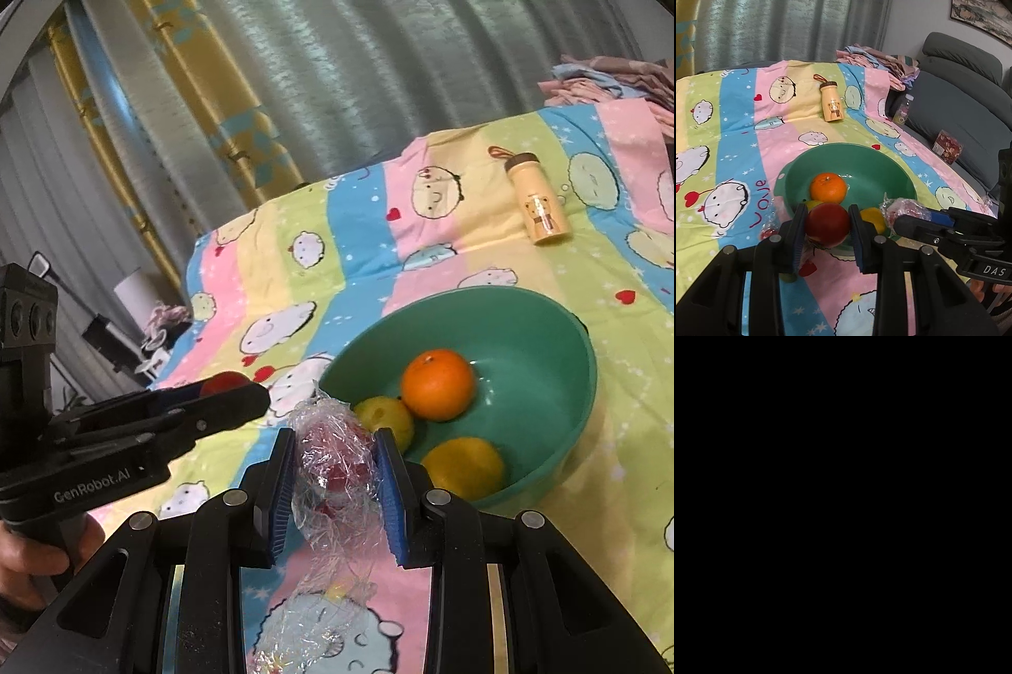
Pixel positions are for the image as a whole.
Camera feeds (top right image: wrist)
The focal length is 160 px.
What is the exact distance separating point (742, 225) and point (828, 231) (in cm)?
20.2

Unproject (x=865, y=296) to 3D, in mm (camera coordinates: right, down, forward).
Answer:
(35, 178, 165)

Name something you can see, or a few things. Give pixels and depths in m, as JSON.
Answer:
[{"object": "green bowl", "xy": [881, 160], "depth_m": 0.302}, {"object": "striped cartoon sheet", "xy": [699, 129], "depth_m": 0.330}, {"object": "grey sofa", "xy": [958, 103], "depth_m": 0.596}, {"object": "red apple", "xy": [827, 224], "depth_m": 0.098}, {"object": "yellow bottle", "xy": [831, 104], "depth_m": 0.500}]

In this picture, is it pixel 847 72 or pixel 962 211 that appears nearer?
pixel 962 211

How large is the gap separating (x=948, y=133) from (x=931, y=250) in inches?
27.11

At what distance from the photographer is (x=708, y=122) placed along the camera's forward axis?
34.3 centimetres

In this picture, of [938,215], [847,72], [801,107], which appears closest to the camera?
[938,215]

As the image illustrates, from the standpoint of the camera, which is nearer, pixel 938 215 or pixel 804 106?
pixel 938 215

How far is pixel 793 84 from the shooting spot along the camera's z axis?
0.466m

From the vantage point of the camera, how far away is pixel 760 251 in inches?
2.40

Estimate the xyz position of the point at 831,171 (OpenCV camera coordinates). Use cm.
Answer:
(-2.5, 0.7, 31.4)

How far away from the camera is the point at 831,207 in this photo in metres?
0.107

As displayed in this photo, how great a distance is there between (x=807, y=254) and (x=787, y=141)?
0.295 metres

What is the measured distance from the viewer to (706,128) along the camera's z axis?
1.139ft

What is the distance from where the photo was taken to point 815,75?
1.624 ft

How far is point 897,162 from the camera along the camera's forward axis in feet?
1.453

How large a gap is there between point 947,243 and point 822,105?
1.753 feet

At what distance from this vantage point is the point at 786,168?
9.29 inches
